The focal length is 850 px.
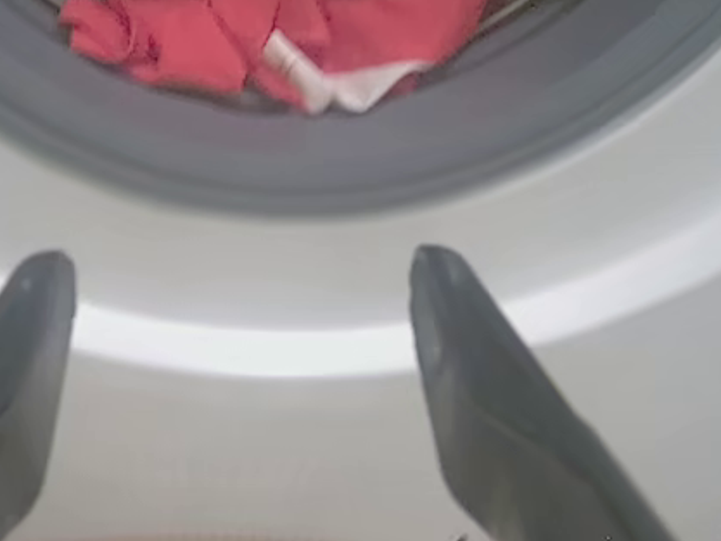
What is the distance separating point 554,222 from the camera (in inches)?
14.43

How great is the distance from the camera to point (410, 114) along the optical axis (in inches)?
13.83

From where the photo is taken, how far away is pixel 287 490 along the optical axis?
463 mm

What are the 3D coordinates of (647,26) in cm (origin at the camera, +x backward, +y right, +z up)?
(-30.6, 10.1, 8.7)

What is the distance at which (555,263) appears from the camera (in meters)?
0.380

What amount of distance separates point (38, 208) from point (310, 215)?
113 mm

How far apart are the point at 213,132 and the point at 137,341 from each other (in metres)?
0.105

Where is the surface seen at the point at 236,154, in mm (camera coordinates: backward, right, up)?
(-338, -50, 47)

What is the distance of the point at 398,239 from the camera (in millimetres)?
367

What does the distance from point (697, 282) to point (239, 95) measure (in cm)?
21.0

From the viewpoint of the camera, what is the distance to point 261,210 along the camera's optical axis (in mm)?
349

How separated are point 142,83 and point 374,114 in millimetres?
101

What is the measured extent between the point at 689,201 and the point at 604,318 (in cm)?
6.1

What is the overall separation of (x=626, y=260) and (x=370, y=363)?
0.395 feet

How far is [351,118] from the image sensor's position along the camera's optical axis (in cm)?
36.0

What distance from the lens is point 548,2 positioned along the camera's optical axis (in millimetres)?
342

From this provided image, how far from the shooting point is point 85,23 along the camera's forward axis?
35.1 cm

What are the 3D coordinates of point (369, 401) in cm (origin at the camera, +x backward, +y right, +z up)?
(-41.0, 0.3, -6.2)
